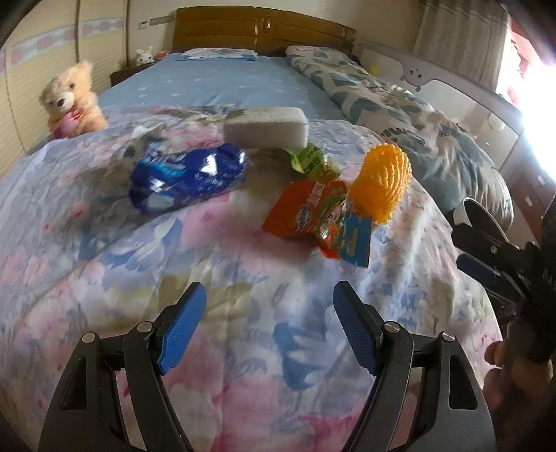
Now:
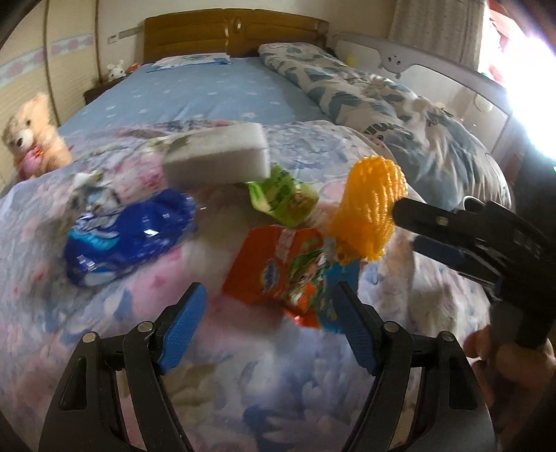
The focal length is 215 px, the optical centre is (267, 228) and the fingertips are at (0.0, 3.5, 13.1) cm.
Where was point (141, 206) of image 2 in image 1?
[206, 151]
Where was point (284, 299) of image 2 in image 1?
[315, 232]
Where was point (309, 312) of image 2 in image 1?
[332, 249]
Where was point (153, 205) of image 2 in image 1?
[215, 152]
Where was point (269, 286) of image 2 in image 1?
[302, 225]
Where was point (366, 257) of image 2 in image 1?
[376, 220]
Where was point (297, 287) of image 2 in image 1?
[326, 224]
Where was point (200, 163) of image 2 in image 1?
[257, 128]
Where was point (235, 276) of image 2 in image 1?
[273, 218]
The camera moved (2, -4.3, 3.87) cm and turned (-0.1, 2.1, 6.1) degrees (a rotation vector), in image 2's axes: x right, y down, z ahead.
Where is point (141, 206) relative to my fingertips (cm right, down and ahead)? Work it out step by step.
In image 1: (206, 151)
Lens distortion: significant, but it mostly cancels in the depth
With the camera's turn undone = (206, 151) rotated by (0.1, -2.1, -6.1) degrees = (189, 157)
Shift in y = 157 − 206 = -49 px
Pixels from centre = 157 − 228 = -71 px
Depth = (focal length × move down − pixels from centre × move ahead) ÷ shift = (215 × (-4.3) − (-71) × 3.87) ÷ (-49) = (-924.5 − (-274.77)) ÷ (-49) = -649.73 ÷ (-49) = 13.3 cm
Right of the camera ≈ -8.9 cm
Down from the camera ≈ -1.6 cm
From the fingertips = (right, down, depth) − fingertips = (-8.9, -1.6, 13.3) − (0.0, 3.5, 13.1) = (-8.9, -5.1, 0.2) cm
Between the fingers? no
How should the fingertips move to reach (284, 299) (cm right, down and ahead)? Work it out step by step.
In image 1: (315, 232)
Lens distortion: small
With the camera's turn undone = (315, 232) rotated by (0.1, -2.1, -6.1) degrees = (307, 227)
Shift in y = 227 − 299 = -72 px
Pixels from centre = 227 − 228 = -1 px
Depth = (focal length × move down − pixels from centre × move ahead) ÷ shift = (215 × (-4.3) − (-1) × 3.87) ÷ (-72) = (-924.5 − (-3.87)) ÷ (-72) = -920.63 ÷ (-72) = 12.8 cm
Right of the camera ≈ 1.0 cm
Down from the camera ≈ 4.4 cm
From the fingertips = (right, down, depth) − fingertips = (1.0, 4.4, 12.8) − (0.0, 3.5, 13.1) = (1.0, 0.9, -0.3) cm
Between the fingers? yes
